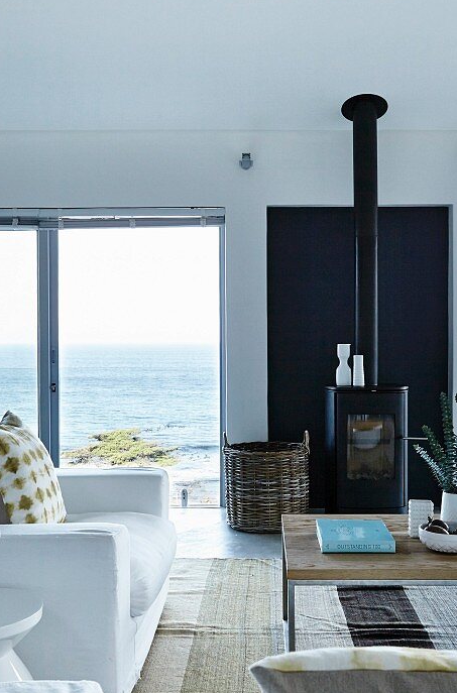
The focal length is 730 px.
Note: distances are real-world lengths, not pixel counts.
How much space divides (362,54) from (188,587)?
3.05 metres

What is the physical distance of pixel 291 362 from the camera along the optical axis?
17.0 feet

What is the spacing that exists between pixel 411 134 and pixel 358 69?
0.87 m

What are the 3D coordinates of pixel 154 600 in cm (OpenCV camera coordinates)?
(-25, 85, 243)

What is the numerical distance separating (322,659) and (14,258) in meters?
4.98

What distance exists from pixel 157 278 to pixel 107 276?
360 millimetres

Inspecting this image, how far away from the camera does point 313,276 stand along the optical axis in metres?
5.19

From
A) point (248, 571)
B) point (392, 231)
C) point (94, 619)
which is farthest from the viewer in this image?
point (392, 231)

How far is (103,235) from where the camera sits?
17.4 feet

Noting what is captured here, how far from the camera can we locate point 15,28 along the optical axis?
412cm

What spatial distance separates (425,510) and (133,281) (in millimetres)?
3326

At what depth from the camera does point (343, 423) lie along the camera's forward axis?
14.6ft

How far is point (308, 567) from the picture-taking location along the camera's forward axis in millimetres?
2135

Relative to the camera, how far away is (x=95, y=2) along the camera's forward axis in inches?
152

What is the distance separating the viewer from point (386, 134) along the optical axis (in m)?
5.07

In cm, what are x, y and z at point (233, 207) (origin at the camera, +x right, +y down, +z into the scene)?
(4, -95, 512)

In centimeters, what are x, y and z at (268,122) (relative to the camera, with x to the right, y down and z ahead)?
(27, -148, 498)

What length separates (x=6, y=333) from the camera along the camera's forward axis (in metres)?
5.36

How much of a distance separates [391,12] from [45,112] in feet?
7.54

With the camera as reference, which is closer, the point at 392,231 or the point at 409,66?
the point at 409,66

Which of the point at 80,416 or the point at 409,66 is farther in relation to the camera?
the point at 80,416

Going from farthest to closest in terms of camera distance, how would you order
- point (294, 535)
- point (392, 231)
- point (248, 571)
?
point (392, 231) > point (248, 571) > point (294, 535)

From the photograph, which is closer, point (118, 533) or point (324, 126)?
point (118, 533)
